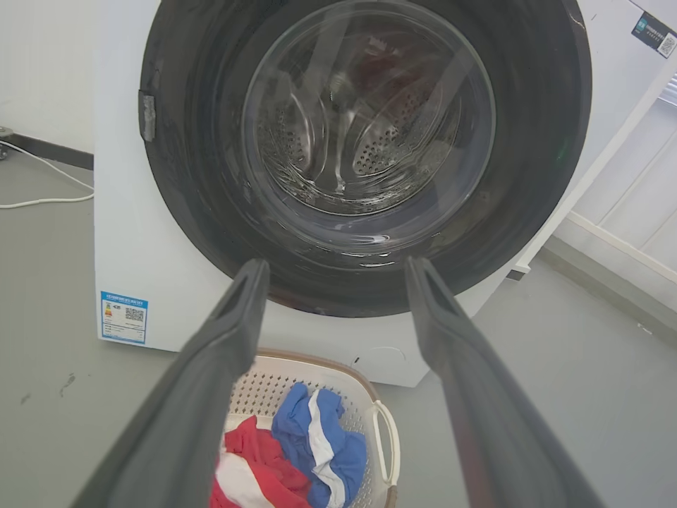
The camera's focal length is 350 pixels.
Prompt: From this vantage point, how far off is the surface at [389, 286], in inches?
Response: Maybe 19.7in.

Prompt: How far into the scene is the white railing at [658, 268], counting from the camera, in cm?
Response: I'd estimate 153.6cm.

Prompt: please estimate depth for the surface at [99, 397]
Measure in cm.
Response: Depth: 54.4cm.

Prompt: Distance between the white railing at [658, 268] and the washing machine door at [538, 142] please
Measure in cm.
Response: About 173.2cm apart.

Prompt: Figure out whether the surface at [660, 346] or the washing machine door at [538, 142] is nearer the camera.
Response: Closer: the washing machine door at [538, 142]

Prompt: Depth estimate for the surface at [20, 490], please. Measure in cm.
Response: I'd say 42.6cm.

